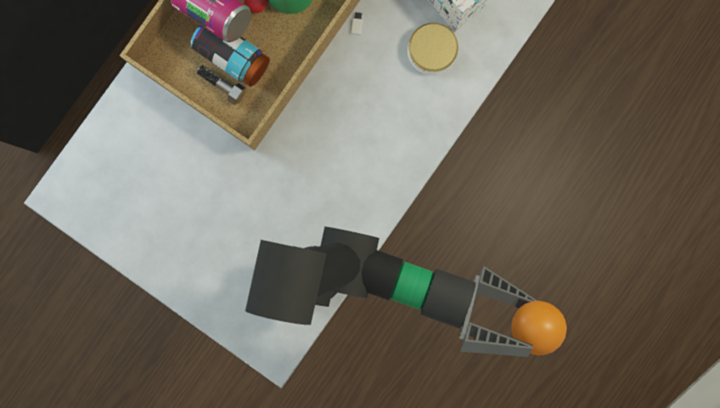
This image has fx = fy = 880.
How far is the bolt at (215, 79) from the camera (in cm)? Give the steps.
Physical size ≈ 9.2 cm
Endpoints: (198, 68), (242, 98)
Size in the image = sqrt((242 - 198)^2 + (98 - 68)^2) = 53 px
Distance from the camera = focal length * physical size / size in the image = 880 * 9.2 / 53 = 152.8 cm
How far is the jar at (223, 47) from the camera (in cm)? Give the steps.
Physical size ≈ 13.0 cm
Endpoints: (196, 29), (262, 74)
Size in the image = sqrt((262 - 196)^2 + (74 - 29)^2) = 80 px
Distance from the camera = focal length * physical size / size in the image = 880 * 13.0 / 80 = 143.0 cm
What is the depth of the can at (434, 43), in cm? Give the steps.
Physical size ≈ 8.8 cm
Endpoints: (421, 71), (444, 25)
Size in the image = sqrt((444 - 421)^2 + (71 - 25)^2) = 51 px
Distance from the camera = focal length * physical size / size in the image = 880 * 8.8 / 51 = 151.8 cm
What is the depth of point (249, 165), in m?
1.516
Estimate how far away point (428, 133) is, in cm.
152.0
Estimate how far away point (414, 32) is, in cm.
149.7
